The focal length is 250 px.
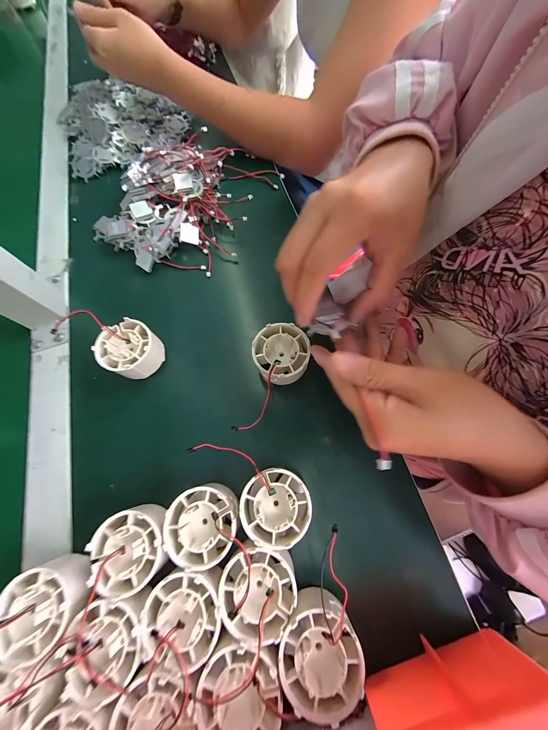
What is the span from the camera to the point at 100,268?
1.026 feet

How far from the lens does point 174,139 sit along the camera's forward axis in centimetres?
36.8

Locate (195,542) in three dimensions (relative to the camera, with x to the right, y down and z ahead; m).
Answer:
(-0.057, 0.130, 0.182)

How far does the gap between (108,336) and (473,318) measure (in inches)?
12.24

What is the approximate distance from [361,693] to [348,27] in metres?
0.568

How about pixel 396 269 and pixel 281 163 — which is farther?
pixel 281 163

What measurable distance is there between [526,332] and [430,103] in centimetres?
17.7

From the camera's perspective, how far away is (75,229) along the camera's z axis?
340mm

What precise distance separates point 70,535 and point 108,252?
1.016 feet

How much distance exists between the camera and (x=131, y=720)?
0.487 feet

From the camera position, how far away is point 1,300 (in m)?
0.240

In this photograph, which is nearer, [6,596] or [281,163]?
[6,596]

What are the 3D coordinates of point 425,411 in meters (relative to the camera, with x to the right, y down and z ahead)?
(0.082, 0.025, 0.135)

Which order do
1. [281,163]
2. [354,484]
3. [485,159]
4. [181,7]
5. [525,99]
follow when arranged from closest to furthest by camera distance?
[525,99]
[485,159]
[354,484]
[281,163]
[181,7]

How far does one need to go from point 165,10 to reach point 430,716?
2.654 ft

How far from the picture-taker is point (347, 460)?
297 millimetres

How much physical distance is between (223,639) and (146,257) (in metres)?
0.350

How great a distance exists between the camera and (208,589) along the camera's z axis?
0.169 meters

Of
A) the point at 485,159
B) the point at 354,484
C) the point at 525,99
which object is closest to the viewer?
the point at 525,99

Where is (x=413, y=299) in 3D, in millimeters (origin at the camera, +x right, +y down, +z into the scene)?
(133, -63, 238)

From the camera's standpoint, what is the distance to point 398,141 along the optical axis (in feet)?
0.572

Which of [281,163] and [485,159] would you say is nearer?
[485,159]

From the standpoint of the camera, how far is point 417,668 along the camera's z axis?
16.2 centimetres
